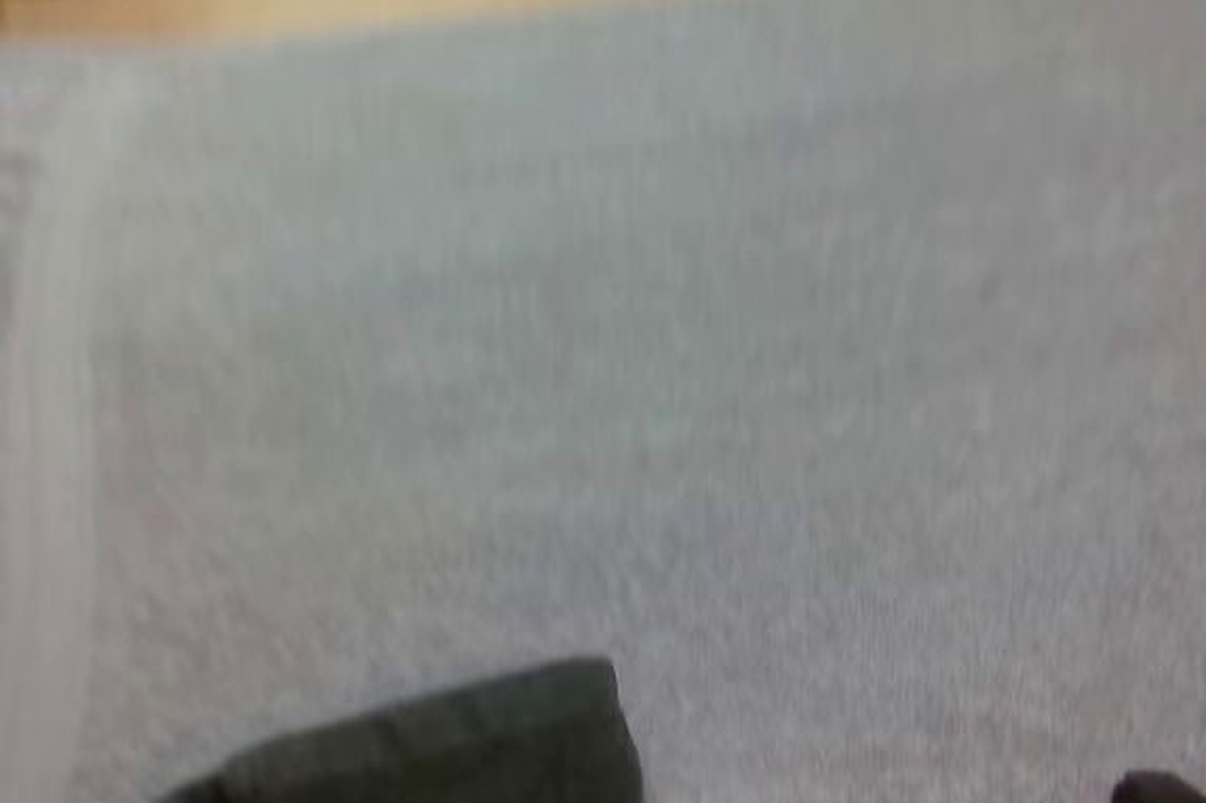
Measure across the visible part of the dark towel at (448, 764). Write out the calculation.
Real span ≈ 12.3 cm
Edge pixels: (226, 764), (637, 764)
Span in pixels = 637 - 226 = 411 px
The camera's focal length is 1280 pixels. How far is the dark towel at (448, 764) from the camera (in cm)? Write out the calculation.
Distance from the camera = focal length · real span / span in pixels = 1280 · 12.3 / 411 = 38.3 cm
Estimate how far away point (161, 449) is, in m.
0.497
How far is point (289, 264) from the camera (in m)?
0.545
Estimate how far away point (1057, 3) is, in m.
0.634
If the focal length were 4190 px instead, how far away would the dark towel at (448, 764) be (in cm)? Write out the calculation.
Distance from the camera = focal length · real span / span in pixels = 4190 · 12.3 / 411 = 125.4 cm
